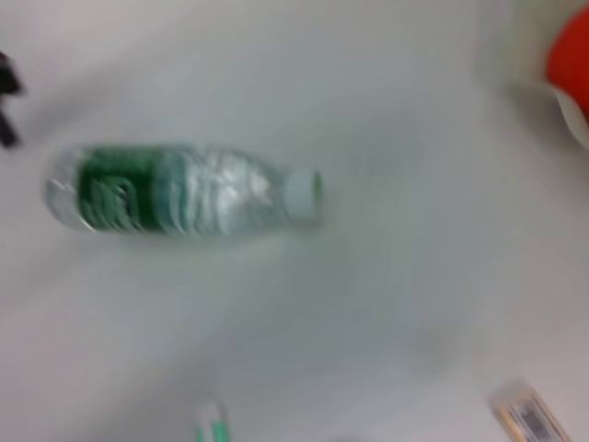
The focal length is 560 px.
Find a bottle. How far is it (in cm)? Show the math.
Pixel: (183, 191)
Edges: (180, 237), (186, 143)
Size in pixels = √((186 − 180)² + (237 − 143)²) = 94 px
Physical size ≈ 6.1 cm
Distance = focal length × physical size / size in pixels = 560 × 6.1 / 94 = 36.3 cm
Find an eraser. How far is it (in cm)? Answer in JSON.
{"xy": [529, 419], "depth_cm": 28.6}
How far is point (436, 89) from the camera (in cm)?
40.0
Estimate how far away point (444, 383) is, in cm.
30.3
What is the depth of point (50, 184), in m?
0.370
